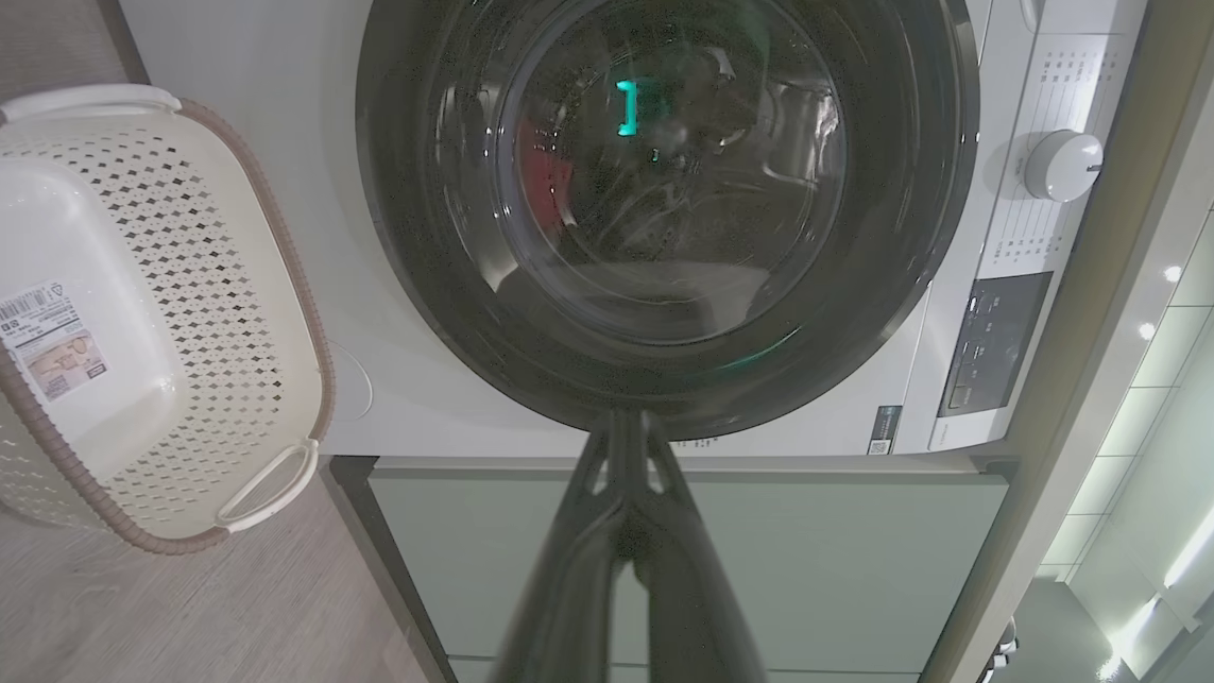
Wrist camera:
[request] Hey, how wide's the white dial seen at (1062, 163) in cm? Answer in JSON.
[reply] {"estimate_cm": 5.9}
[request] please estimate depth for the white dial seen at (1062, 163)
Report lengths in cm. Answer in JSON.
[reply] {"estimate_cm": 41.5}
